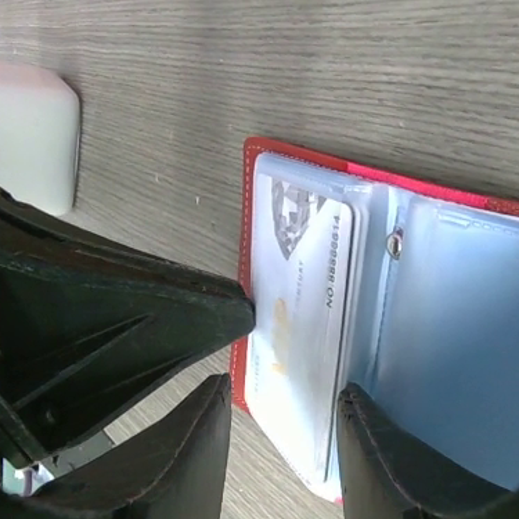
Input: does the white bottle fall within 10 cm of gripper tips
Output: no
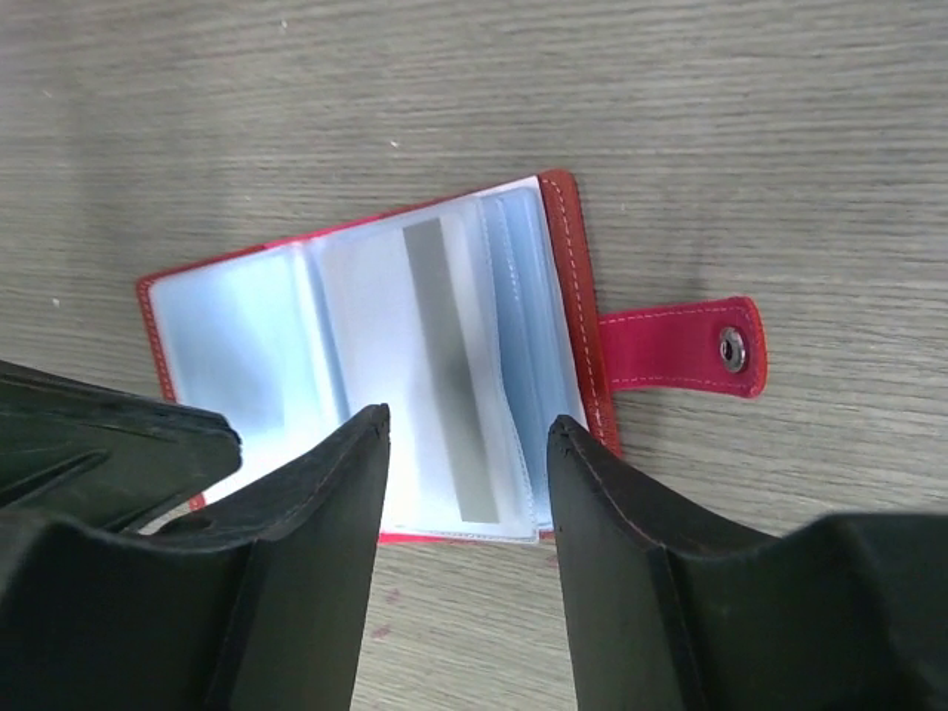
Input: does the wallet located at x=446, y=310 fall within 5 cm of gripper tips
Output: yes
